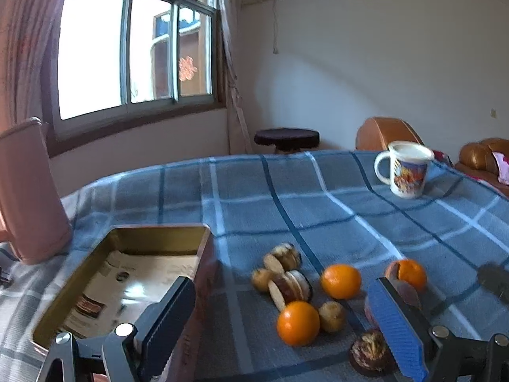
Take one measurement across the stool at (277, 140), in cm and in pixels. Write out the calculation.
True size ~ 59.0 cm
Endpoints: (254, 140), (319, 140)
Size in the image = 319 - 254 = 65 px
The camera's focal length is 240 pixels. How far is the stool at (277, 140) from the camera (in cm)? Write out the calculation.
Distance = focal length * true size / size in the image = 240 * 59.0 / 65 = 217.8 cm
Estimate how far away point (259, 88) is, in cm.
242.3
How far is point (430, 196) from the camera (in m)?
0.446
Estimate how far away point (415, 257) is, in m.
0.280
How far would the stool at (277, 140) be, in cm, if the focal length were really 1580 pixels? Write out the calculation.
Distance = focal length * true size / size in the image = 1580 * 59.0 / 65 = 1434.2 cm
